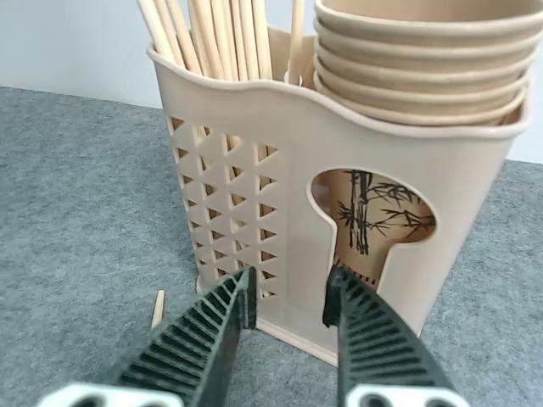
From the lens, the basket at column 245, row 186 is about 17.4 centimetres away.
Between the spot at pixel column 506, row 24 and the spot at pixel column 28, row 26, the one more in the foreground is the spot at pixel column 506, row 24.
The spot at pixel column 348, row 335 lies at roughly 9.9 centimetres from the camera.
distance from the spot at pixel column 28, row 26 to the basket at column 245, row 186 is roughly 46.1 centimetres
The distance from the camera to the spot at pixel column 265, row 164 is 15.9 centimetres.
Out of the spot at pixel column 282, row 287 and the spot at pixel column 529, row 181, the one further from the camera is the spot at pixel column 529, row 181.
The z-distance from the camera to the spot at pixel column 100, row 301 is 24.9 centimetres.
